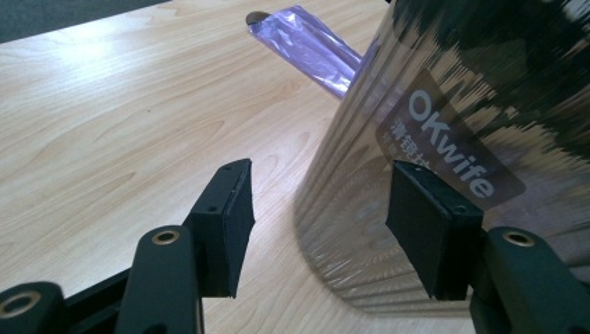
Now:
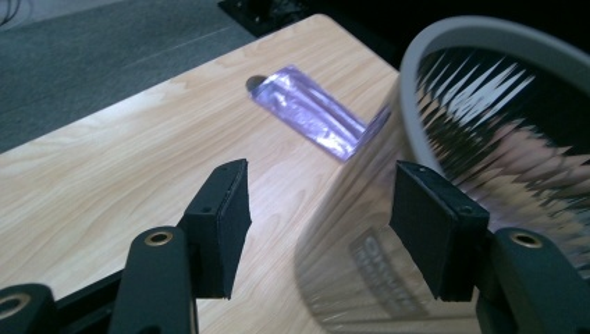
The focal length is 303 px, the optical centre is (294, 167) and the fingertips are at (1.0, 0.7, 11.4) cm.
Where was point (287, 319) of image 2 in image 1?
[282, 273]
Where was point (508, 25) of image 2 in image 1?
out of view
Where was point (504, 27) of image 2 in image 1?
out of view
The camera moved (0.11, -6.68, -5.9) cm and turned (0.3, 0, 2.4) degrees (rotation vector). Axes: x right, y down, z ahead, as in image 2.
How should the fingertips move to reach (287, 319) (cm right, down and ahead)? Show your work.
Match in image 1: (282, 273)
Lens distortion: small
Without the rotation = (282, 273) rotated by (-0.3, 0, -2.4) degrees = (286, 275)
Disparity in y = 275 - 319 = -44 px
Pixels from centre = 275 - 167 = 108 px
Depth = (focal length * move down - pixels from centre * move ahead) / disparity = (303 * (-6.68) - 108 * (-5.9)) / (-44) = (-2024.04 - (-637.2)) / (-44) = -1386.84 / (-44) = 31.5 cm
Right of the camera ~ -0.8 cm
Down from the camera ~ 16.0 cm
From the fingertips = (right, down, depth) - fingertips = (-0.8, 16.0, 31.5) - (1.0, 0.7, 11.4) = (-1.8, 15.3, 20.1) cm
If I closed now, would that point be between the fingertips? no
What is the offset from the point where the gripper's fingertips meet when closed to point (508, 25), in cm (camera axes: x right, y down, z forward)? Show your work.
Match in image 1: out of view, so can't triangulate
Depth by eye ~ 20.1 cm
Right of the camera = (x - centre x) * depth / focal length = (508 - 294) * 20.1 / 303 = 14.2 cm
Down from the camera = (y - centre y) * depth / focal length = (25 - 167) * 20.1 / 303 = -9.4 cm
From the fingertips = (right, down, depth) - fingertips = (14.2, -9.4, 20.1) - (1.0, 0.7, 11.4) = (13.2, -10.1, 8.7) cm
If I closed now, would that point be between the fingertips? no
